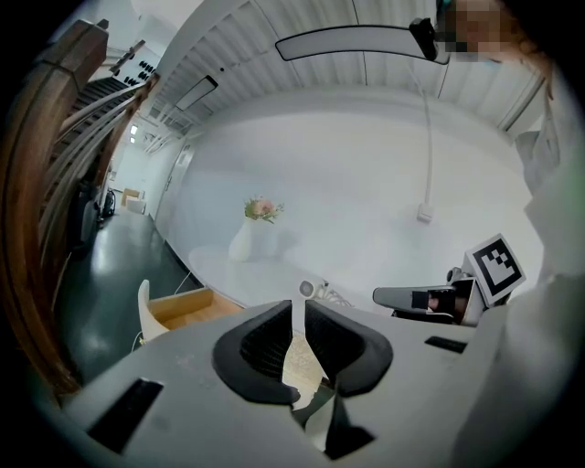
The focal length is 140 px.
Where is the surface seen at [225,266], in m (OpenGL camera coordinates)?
(-0.263, -0.124, -0.482)

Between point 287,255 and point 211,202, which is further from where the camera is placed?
point 211,202

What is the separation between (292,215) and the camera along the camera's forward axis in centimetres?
96.1

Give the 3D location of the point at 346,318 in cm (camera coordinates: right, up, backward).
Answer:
(3.1, -5.2, -7.3)

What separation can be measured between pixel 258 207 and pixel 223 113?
2.493 meters

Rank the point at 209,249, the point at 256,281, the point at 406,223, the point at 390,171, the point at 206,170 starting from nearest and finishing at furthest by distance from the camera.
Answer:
1. the point at 256,281
2. the point at 209,249
3. the point at 406,223
4. the point at 390,171
5. the point at 206,170

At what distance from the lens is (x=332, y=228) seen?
0.843 m

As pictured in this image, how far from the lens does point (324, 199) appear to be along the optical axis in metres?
0.886

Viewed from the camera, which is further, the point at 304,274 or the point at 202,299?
the point at 304,274

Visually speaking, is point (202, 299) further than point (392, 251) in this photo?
No

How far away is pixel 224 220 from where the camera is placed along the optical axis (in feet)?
4.062

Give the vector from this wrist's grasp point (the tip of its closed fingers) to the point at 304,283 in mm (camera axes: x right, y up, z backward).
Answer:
(28, -129, -374)

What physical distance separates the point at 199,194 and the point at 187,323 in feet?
5.322

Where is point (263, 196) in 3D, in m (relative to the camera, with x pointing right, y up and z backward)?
(-0.255, 0.308, -1.090)

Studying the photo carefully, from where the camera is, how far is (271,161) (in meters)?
1.114

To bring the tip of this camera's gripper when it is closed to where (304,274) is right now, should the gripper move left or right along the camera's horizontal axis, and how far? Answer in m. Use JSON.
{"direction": "right", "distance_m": 0.049}

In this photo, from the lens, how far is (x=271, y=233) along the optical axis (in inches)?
39.50

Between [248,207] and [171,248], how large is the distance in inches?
78.69

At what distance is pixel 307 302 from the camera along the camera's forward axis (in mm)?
102

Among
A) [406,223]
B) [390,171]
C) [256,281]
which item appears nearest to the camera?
[256,281]

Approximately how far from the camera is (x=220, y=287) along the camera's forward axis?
1.135 feet

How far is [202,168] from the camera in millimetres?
1602

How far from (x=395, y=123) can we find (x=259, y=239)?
4.567 feet

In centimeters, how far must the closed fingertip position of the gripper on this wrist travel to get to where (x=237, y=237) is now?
53.6

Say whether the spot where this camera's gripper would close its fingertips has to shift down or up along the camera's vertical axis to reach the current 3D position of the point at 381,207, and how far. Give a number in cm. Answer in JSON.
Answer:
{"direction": "up", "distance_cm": 21.4}

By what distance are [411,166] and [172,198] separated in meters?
3.161

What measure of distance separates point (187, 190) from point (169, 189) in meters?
0.983
